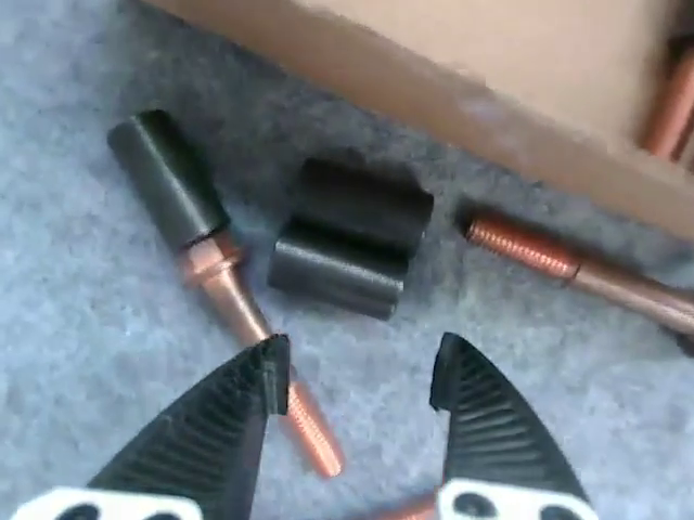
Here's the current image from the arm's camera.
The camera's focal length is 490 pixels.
the bare bolt located at (541, 257) camera distance:
13.0 cm.
camera-to-sleeved bolt located at (206, 248) distance:
13.5 cm.
Euclidean distance the bare bolt located at (541, 257) to the sleeved bolt located at (206, 248):
9.1 cm.
spatial distance the surface at (415, 468) to the surface at (110, 122):
14.0 cm.
the surface at (157, 108) z distance from camera:
14.6 cm.
measured depth of the surface at (64, 270):
15.3 cm.
